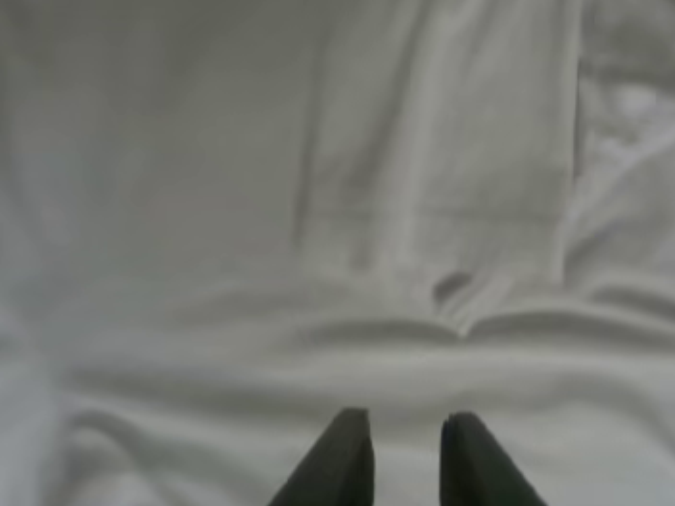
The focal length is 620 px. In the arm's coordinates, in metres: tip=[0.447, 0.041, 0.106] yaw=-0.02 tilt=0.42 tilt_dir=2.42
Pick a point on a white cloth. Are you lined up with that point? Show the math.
White cloth: at (420, 144)
Spot straight below the gripper: (519, 267)
Offset right in the image ≈ -0.034 m
Offset up in the image ≈ 0.038 m
Image right, in the arm's axes = (cos(yaw), sin(yaw)) = (cos(-0.02), sin(-0.02)) = (1.000, -0.020)
Image up, in the arm's axes = (-sin(yaw), cos(yaw)) = (0.020, 1.000)
Move = offset right × image right + offset up × image up = -0.034 × (1.000, -0.020) + 0.038 × (0.020, 1.000) = (-0.033, 0.039) m
New position = tip + move = (0.447, 0.041) + (-0.033, 0.039) = (0.414, 0.080) m
Distance to move = √((-0.033)² + 0.039²) = 0.051 m
Lined up (within 0.02 m)? 0.051 ≥ 0.02, so no
